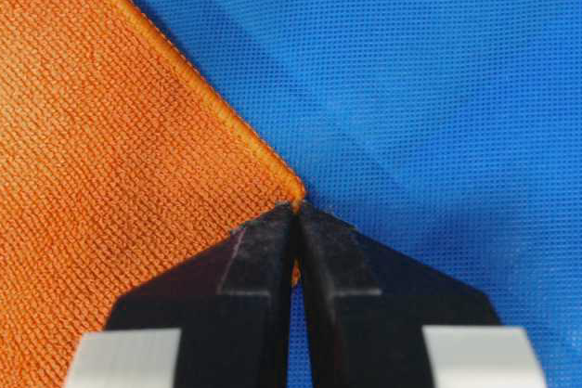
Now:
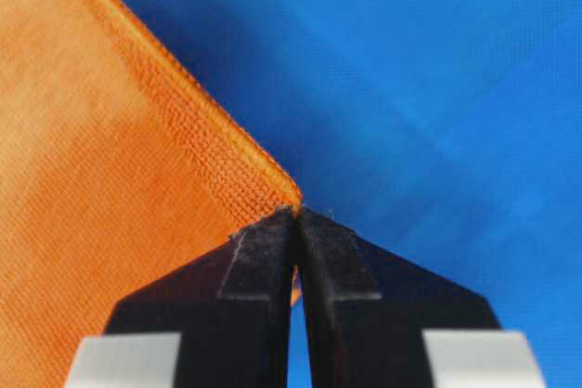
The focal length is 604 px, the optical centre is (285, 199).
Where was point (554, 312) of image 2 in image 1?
hidden
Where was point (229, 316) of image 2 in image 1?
on the gripper
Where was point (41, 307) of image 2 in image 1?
out of view
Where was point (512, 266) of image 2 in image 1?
hidden
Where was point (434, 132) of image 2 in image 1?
[399, 162]
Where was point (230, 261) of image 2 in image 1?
on the gripper
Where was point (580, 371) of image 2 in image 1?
out of view
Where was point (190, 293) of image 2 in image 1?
on the gripper
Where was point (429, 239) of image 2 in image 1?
hidden
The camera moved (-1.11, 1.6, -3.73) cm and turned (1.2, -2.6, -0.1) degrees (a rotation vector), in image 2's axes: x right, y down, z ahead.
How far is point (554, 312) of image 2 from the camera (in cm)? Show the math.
Same point in image 1: hidden, so can't triangulate
Depth ≈ 19.0 cm
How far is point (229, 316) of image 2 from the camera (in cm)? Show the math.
Same point in image 1: it moves with the camera, so can't triangulate
Depth ≈ 9.2 cm
